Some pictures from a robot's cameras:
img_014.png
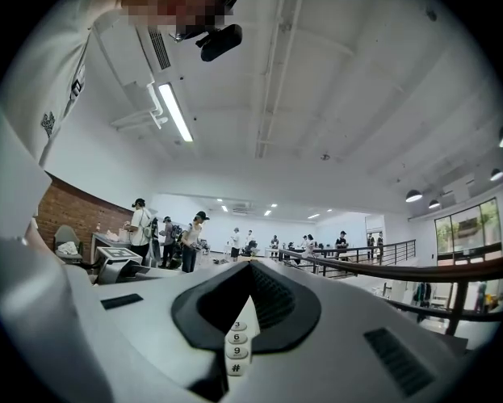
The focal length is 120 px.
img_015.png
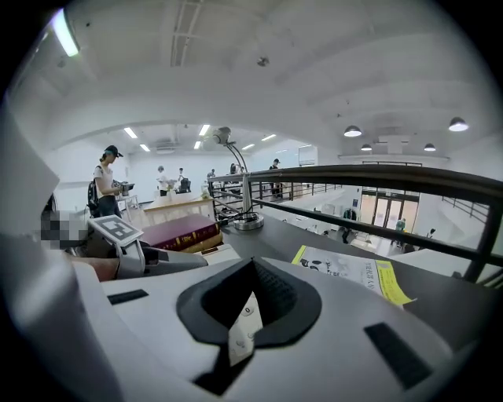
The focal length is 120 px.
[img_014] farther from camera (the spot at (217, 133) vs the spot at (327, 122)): The spot at (217, 133)
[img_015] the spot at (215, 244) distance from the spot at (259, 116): 322 cm
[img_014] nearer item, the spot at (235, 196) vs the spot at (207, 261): The spot at (235, 196)
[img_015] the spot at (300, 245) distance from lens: 37 cm
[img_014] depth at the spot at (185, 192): 304 cm
